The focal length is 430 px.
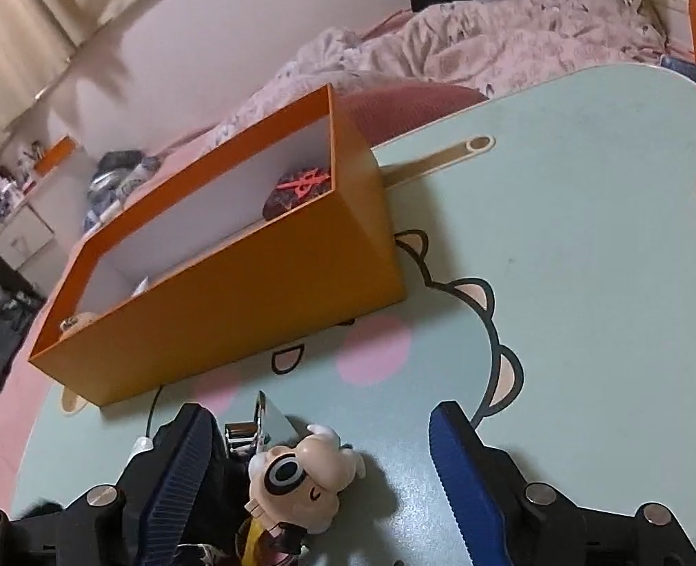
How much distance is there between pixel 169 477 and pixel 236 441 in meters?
0.082

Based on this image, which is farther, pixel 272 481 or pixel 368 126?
pixel 368 126

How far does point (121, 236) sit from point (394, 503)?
0.288 m

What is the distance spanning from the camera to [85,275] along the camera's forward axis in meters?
0.301

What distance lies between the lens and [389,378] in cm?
17.2

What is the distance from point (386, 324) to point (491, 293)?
4.9 centimetres

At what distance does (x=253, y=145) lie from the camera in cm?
26.7

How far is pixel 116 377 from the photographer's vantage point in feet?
0.756

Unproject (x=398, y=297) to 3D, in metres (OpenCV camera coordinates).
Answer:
(0.023, 0.006, 0.193)

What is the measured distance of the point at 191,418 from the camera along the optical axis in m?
0.097

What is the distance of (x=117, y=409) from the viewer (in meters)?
0.246

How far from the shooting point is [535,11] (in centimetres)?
59.3

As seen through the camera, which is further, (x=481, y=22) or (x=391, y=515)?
(x=481, y=22)

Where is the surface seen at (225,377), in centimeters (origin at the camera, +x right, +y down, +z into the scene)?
(-6.6, 5.1, 21.9)

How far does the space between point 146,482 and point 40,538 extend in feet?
0.088

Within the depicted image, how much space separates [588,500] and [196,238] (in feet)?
0.989

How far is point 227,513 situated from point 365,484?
54mm

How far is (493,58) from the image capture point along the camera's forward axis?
1.966ft

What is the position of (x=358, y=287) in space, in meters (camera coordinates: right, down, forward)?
(0.005, 0.002, 0.187)

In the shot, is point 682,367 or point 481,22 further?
point 481,22

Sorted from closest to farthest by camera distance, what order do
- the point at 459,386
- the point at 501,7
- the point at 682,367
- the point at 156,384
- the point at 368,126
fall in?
the point at 682,367
the point at 459,386
the point at 156,384
the point at 368,126
the point at 501,7

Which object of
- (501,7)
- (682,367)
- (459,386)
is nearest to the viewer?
(682,367)

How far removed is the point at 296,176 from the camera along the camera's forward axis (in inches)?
10.67
